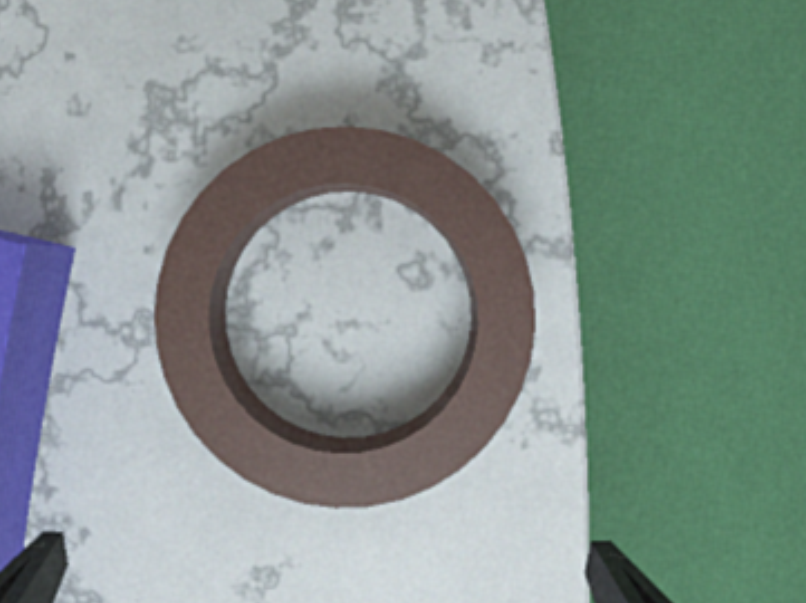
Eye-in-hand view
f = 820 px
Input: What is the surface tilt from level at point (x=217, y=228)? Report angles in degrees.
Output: 0
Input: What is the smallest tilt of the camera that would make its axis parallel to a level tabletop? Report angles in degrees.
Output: 88
